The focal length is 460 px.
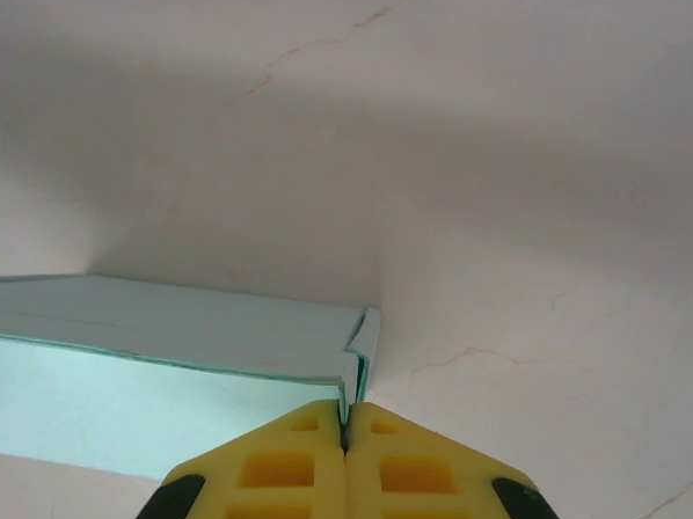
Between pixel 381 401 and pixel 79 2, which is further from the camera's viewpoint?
pixel 79 2

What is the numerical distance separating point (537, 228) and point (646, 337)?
67 millimetres

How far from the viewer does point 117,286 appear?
219 mm

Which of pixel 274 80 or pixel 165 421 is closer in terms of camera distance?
pixel 165 421

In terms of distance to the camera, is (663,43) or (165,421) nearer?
(165,421)

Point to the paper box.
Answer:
(204, 328)

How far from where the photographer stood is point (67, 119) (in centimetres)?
23.7

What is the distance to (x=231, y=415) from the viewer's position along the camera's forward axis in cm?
11.0

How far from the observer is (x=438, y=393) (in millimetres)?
211

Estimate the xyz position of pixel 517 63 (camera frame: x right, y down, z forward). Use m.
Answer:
(0.079, -0.091, 0.211)

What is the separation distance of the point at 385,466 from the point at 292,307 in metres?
0.142

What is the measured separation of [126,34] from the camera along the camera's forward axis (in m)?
0.234

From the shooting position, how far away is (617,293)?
203 millimetres

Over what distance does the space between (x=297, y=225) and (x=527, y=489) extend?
174 millimetres

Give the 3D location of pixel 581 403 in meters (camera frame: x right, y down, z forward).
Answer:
(0.105, 0.065, 0.204)

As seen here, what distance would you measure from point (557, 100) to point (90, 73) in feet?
0.767

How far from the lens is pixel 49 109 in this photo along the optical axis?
23.9cm

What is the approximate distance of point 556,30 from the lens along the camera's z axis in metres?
0.209
